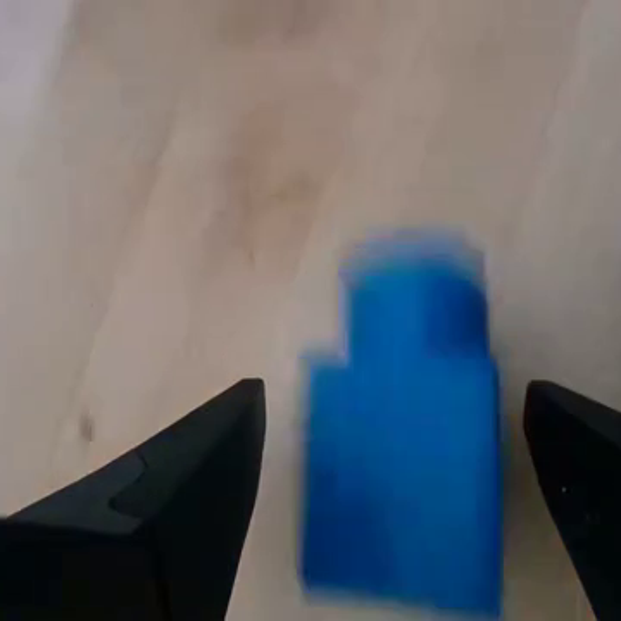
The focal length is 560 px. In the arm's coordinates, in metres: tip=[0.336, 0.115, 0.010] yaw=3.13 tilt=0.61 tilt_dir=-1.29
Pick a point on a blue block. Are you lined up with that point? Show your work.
Blue block: at (402, 433)
Spot straight below the gripper: (394, 413)
Error right in the image ≈ 0.002 m
Error up in the image ≈ -0.004 m
Image right, in the arm's axes = (cos(yaw), sin(yaw)) = (cos(3.13), sin(3.13)) = (-1.000, 0.012)
Image up, in the arm's axes = (-sin(yaw), cos(yaw)) = (-0.012, -1.000)
Move = error right * image right + error up * image up = 0.002 * (-1.000, 0.012) + (-0.004) * (-0.012, -1.000) = (-0.002, 0.004) m
Goal = tip + move = (0.336, 0.115) + (-0.002, 0.004) = (0.334, 0.119) m
Distance to move = sqrt((-0.002)^2 + 0.004^2) = 0.004 m
Lined up (within 0.02 m)? 0.004 < 0.02, so yes
